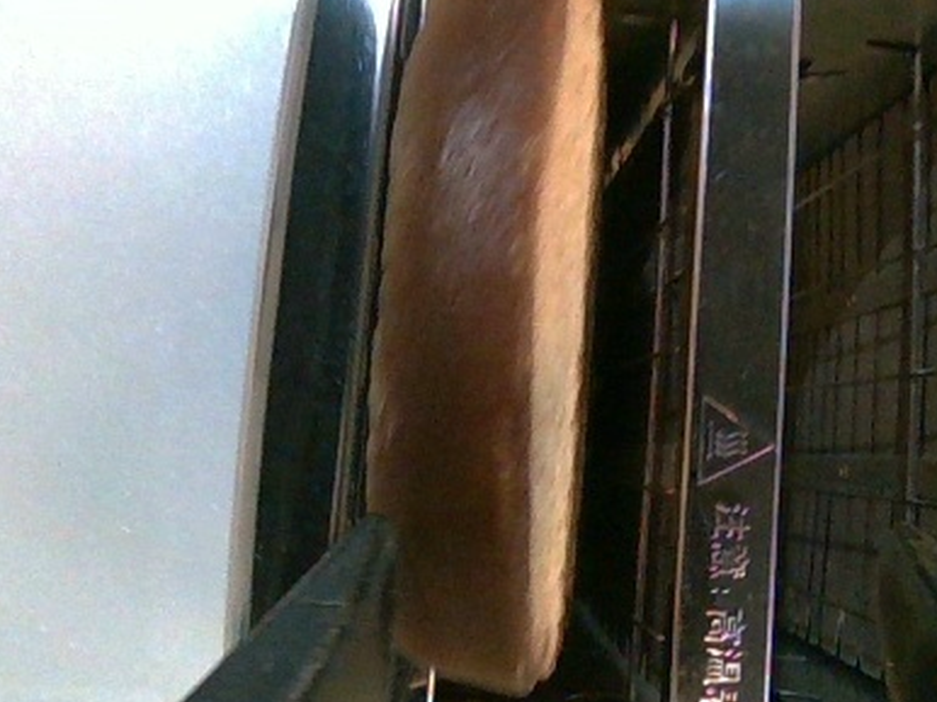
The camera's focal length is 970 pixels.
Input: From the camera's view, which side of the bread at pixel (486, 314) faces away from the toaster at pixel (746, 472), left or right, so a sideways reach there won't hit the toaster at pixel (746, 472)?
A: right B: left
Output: B: left
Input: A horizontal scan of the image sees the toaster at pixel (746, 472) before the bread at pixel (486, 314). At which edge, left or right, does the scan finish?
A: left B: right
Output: A: left
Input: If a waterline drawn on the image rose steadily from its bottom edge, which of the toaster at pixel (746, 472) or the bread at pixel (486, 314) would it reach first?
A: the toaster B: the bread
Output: A: the toaster
